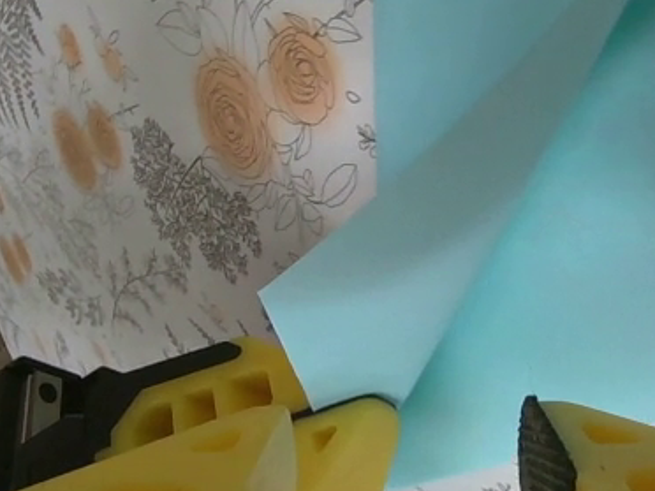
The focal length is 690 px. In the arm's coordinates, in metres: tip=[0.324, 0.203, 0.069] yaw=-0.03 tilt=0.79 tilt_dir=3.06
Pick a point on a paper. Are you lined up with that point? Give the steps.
Paper: pixel (631, 294)
Going straight down, the gripper lands at: (621, 271)
Error right in the picture ≈ 0.002 m
Error up in the picture ≈ -0.004 m
Picture right, in the arm's axes = (cos(yaw), sin(yaw)) = (cos(-0.03), sin(-0.03)) = (1.000, -0.030)
Picture up, in the arm's axes = (-sin(yaw), cos(yaw)) = (0.030, 1.000)
Move = error right × picture right + error up × picture up = 0.002 × (1.000, -0.030) + (-0.004) × (0.030, 1.000) = (0.002, -0.004) m
New position = tip + move = (0.324, 0.203) + (0.002, -0.004) = (0.326, 0.199) m
Length of the move = √(0.002² + (-0.004)²) = 0.004 m
Lined up (within 0.02 m)? 0.004 < 0.02, so yes
